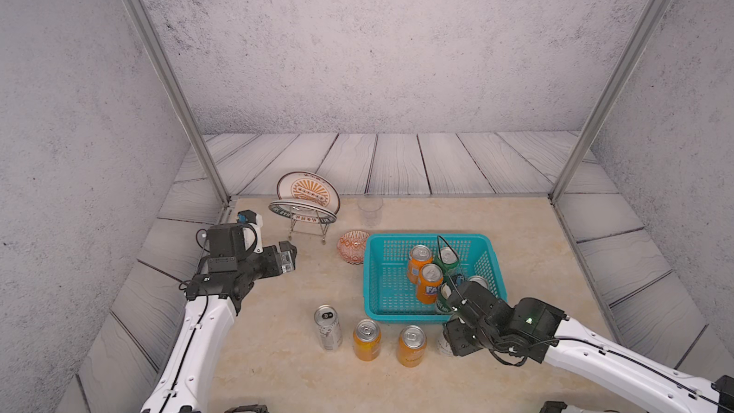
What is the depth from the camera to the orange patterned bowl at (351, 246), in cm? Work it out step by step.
Real size ~ 10.3 cm
Edge pixels: (348, 262), (354, 229)
Size in the image = sqrt((354 - 348)**2 + (262 - 229)**2) = 34 px
Focal length ~ 350 px
Distance = focal length * real size / size in the image = 350 * 10.3 / 34 = 106.0 cm
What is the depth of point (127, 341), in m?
0.780
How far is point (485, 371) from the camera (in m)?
0.850
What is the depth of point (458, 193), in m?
1.269
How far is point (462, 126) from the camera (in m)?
1.054
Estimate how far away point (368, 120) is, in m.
1.040
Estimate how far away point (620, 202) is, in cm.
95.0
